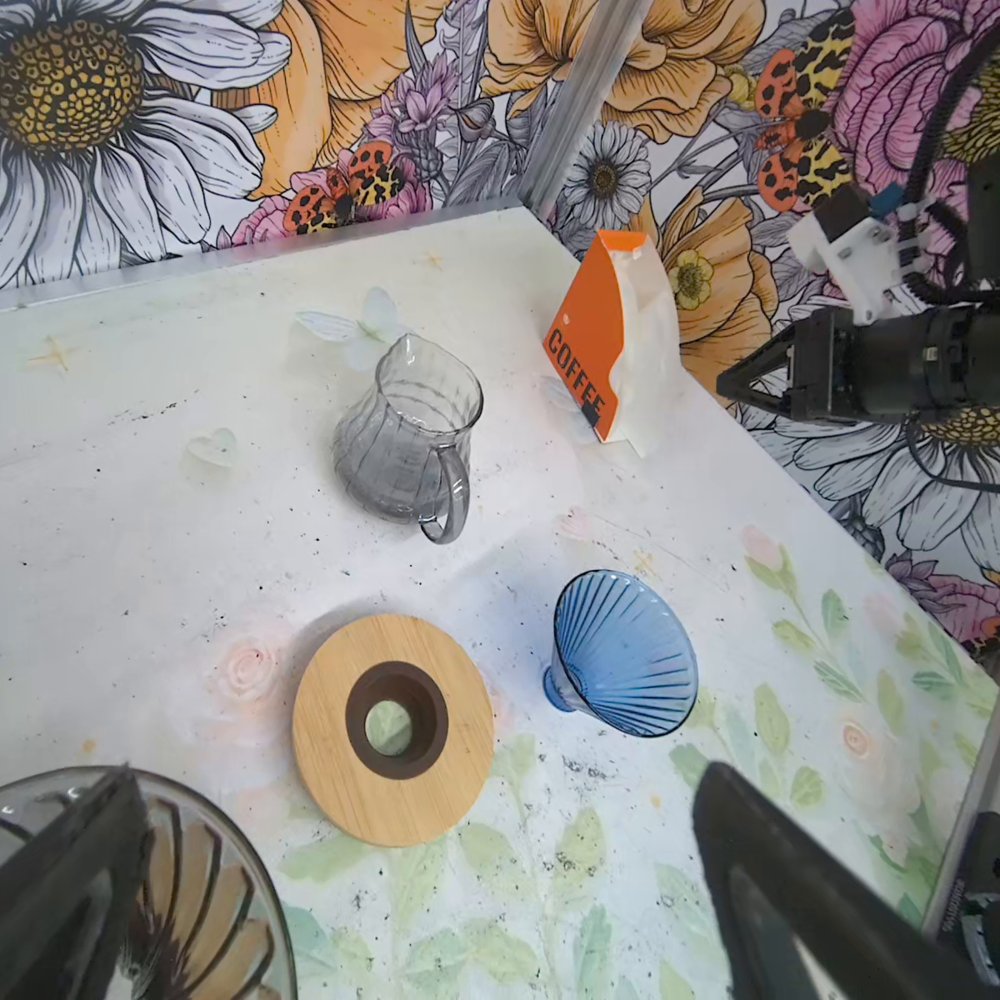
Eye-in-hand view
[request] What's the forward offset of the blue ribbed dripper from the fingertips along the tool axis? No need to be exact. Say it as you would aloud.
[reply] two hundred twenty-five millimetres
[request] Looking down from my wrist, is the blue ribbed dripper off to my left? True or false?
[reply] false
